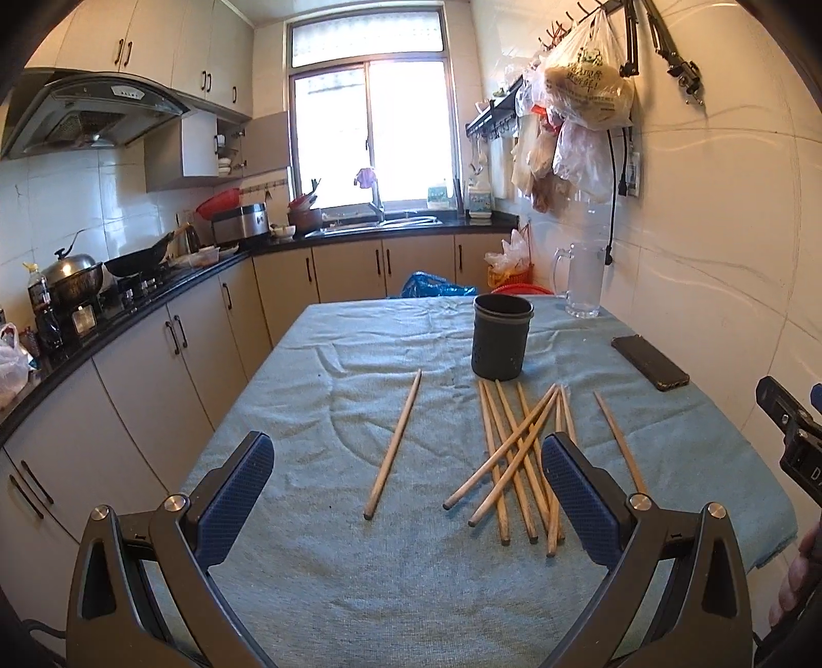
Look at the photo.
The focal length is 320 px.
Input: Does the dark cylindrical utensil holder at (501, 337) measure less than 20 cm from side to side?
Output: Yes.
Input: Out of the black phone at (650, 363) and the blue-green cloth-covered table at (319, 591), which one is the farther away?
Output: The black phone, it's more distant.
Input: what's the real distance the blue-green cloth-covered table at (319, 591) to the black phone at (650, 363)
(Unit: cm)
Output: Just about 54.1 cm.
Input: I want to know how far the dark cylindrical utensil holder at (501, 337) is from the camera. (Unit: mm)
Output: Depth: 389 mm.
